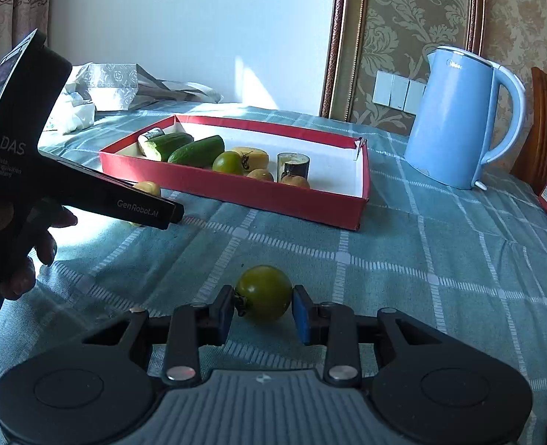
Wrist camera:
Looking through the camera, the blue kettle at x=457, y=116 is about 350 millimetres away.
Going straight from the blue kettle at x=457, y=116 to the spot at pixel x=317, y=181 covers 274 millimetres.
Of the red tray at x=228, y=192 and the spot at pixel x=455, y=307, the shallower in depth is the spot at pixel x=455, y=307.
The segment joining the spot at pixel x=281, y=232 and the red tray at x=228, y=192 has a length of 67 millimetres.
